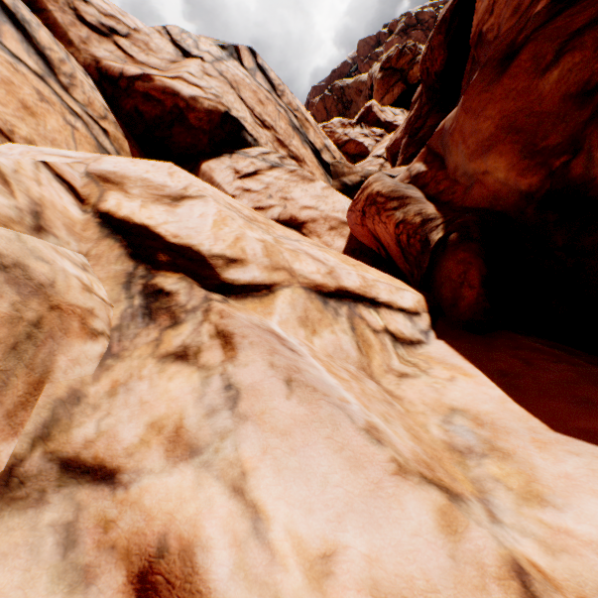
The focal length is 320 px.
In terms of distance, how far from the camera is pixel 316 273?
6.01m

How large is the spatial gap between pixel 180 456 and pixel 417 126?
18005mm

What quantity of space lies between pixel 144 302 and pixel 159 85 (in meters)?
13.2

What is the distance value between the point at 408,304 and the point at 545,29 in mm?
5098

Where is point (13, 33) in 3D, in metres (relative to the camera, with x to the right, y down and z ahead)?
(-8.42, -7.83, 9.55)

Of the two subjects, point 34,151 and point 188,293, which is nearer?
point 188,293

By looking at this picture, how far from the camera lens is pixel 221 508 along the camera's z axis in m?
2.36

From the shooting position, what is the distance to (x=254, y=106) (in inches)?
700

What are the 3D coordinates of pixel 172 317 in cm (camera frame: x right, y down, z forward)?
(-175, 26, 440)

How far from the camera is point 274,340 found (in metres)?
4.03

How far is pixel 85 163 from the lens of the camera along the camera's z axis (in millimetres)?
7089

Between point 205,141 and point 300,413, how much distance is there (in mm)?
14768

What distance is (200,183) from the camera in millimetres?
8307

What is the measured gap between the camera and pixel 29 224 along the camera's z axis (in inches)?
186

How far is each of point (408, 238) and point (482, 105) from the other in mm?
2931

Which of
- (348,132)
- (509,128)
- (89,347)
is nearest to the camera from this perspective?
(89,347)

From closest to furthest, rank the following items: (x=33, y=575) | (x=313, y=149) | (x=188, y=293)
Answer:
(x=33, y=575)
(x=188, y=293)
(x=313, y=149)

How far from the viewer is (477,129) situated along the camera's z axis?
21.2 ft

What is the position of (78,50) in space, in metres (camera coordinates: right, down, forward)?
(-9.05, -10.24, 13.29)

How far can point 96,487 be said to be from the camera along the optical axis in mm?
2598

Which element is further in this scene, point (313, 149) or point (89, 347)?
point (313, 149)

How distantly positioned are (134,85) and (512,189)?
14.9m

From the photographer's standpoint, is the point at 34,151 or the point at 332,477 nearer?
the point at 332,477
